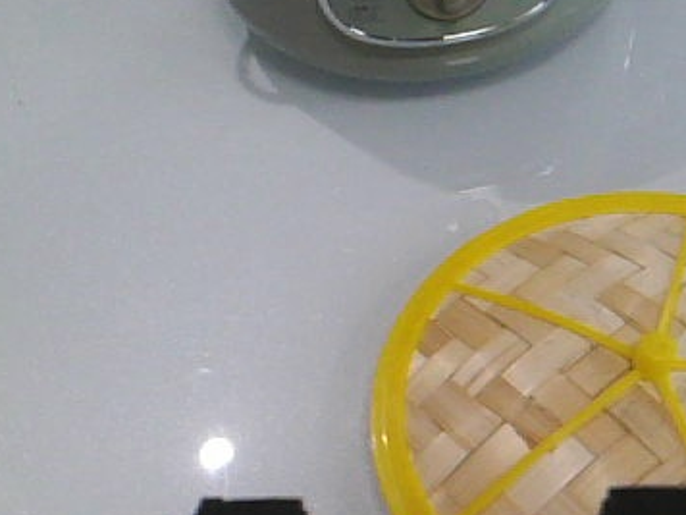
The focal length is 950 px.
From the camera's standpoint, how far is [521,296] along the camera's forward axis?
0.393 metres

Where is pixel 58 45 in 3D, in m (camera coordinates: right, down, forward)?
(-0.169, -0.126, 0.600)

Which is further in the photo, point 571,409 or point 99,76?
point 99,76

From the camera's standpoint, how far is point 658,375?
13.57 inches

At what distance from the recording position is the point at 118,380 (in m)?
0.435

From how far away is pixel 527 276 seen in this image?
1.318 feet

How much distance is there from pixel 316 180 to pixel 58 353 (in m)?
0.151

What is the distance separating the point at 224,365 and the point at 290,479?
0.219ft

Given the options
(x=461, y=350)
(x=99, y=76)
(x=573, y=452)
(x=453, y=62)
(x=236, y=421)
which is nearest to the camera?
(x=573, y=452)

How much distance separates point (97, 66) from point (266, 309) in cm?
21.8

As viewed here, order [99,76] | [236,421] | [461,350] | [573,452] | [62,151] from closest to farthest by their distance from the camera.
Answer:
[573,452]
[461,350]
[236,421]
[62,151]
[99,76]

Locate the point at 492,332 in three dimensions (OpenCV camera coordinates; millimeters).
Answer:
(61, 31, 384)

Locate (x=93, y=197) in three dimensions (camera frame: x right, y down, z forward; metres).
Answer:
(-0.129, -0.030, 0.512)

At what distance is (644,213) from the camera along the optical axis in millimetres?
421

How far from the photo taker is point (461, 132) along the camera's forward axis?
504 millimetres

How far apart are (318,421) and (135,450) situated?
0.078 metres

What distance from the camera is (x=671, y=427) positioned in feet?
1.101

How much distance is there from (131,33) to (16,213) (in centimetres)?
14.6

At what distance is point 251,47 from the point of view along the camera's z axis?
0.573m

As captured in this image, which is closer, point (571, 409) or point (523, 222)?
point (571, 409)

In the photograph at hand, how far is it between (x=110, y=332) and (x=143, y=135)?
0.432ft

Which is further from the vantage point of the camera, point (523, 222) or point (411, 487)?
point (523, 222)

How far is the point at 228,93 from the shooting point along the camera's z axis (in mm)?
551
